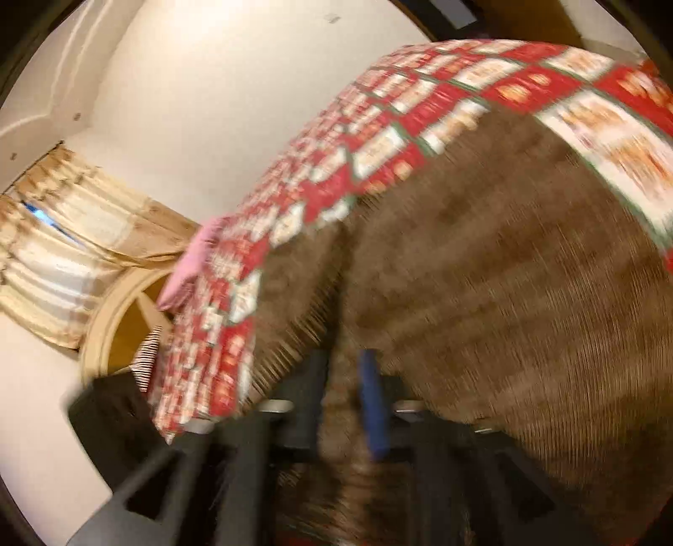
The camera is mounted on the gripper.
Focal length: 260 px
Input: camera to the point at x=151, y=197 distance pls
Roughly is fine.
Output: 70in
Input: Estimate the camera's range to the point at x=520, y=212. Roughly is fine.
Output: 4in
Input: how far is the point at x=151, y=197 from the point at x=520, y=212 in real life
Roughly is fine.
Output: 101in
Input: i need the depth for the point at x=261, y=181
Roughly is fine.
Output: 47in
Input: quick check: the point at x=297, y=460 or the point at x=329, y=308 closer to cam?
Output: the point at x=297, y=460
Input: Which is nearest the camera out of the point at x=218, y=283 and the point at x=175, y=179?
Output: the point at x=218, y=283
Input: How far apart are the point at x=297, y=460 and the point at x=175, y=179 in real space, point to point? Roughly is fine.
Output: 99in
